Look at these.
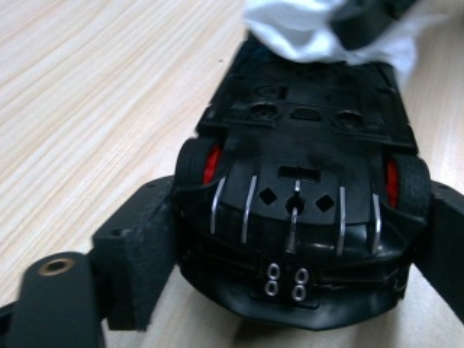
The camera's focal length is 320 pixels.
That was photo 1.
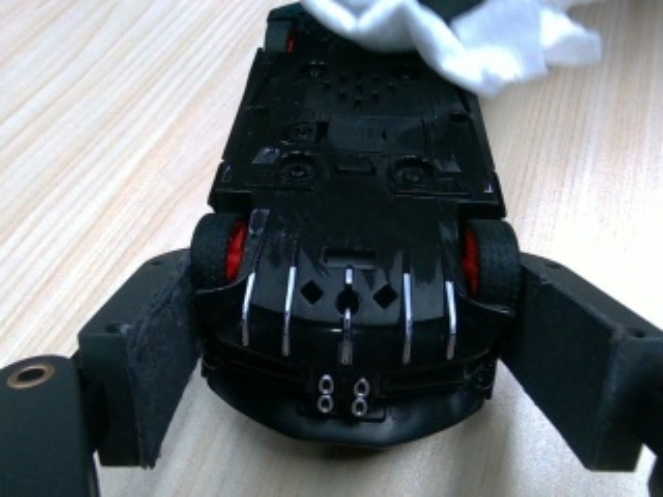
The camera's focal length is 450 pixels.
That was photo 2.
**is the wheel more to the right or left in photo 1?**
Right.

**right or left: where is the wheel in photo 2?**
Left.

